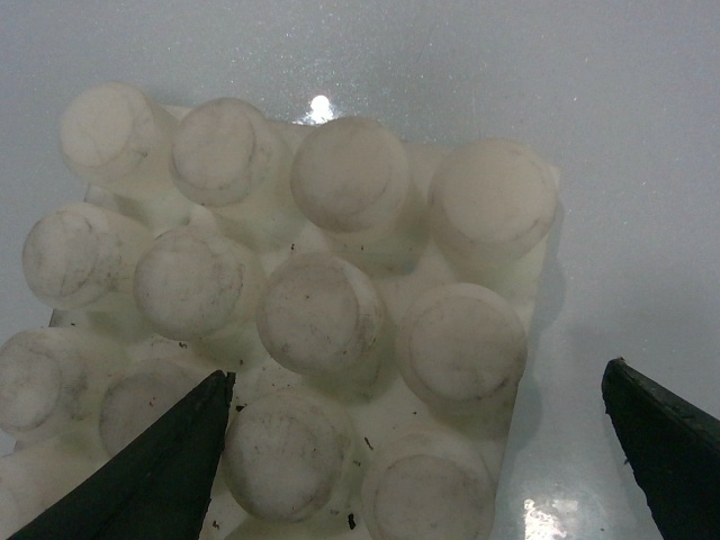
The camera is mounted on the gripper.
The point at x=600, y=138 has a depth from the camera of 125 mm.
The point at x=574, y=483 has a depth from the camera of 117 mm.
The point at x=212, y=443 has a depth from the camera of 90 mm.
